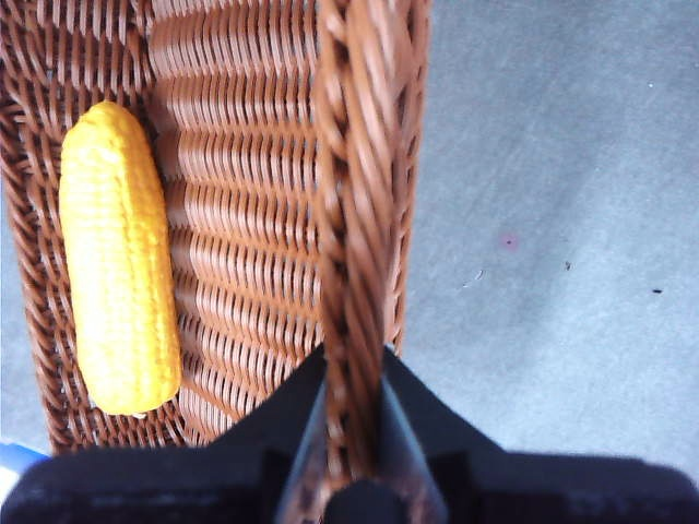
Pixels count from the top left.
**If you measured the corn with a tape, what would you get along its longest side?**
0.140 meters

